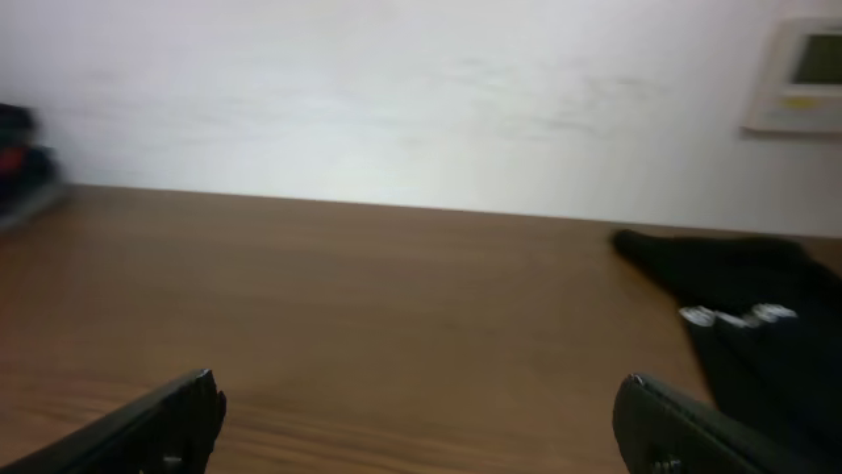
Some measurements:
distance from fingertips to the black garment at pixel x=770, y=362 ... 39 centimeters
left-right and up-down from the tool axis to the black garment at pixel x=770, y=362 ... 29 centimeters to the right; 17 centimeters down
